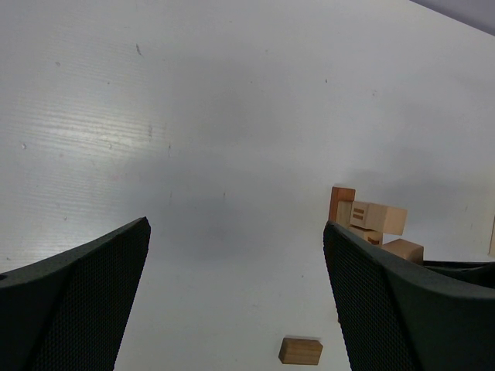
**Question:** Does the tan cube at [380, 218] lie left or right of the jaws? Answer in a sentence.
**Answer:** In the photo, the tan cube at [380, 218] is found to the right of the gripper.

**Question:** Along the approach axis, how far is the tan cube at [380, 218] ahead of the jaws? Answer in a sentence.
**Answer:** Looking down the gripper's axis, the fingertips are behind the tan cube at [380, 218] by 11.0 cm.

